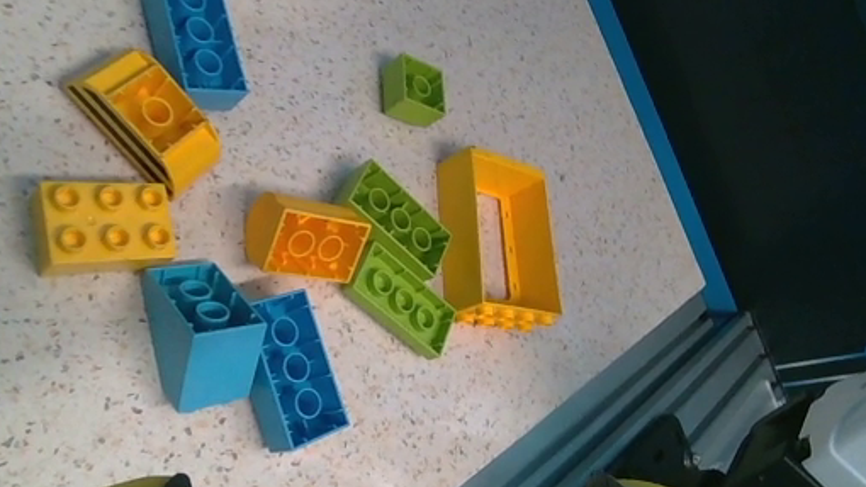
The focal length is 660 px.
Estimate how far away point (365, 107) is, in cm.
38.4
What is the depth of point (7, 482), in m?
0.23
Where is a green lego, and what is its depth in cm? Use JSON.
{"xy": [384, 289], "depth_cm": 34.3}
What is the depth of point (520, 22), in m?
0.52
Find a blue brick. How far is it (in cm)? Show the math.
Pixel: (184, 4)
Endpoints: (153, 46), (230, 25)
Size in the image = sqrt((230 - 153)^2 + (46 - 25)^2) = 80 px
Real size: about 3.7 cm
Distance from the camera = focal length * real size / size in the image = 660 * 3.7 / 80 = 30.5 cm
